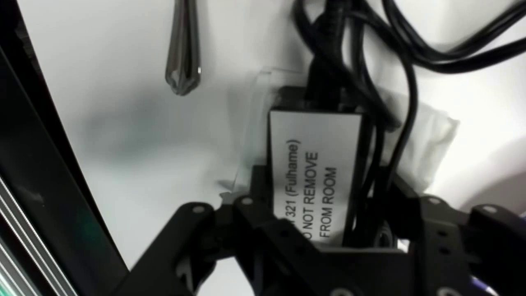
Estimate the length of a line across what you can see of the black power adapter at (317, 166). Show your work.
Actual size ≈ 5.1 cm
Edges: (268, 157), (363, 175)
Size in pixels = √((363 − 268)² + (175 − 157)²) = 97 px
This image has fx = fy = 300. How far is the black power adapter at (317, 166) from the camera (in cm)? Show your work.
Depth = focal length × actual size ÷ size in pixels = 300 × 5.1 ÷ 97 = 15.8 cm
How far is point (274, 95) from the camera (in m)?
0.163
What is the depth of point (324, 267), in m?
0.078
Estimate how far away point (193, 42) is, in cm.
15.4
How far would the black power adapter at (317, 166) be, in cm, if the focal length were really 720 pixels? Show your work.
Depth = focal length × actual size ÷ size in pixels = 720 × 5.1 ÷ 97 = 37.9 cm
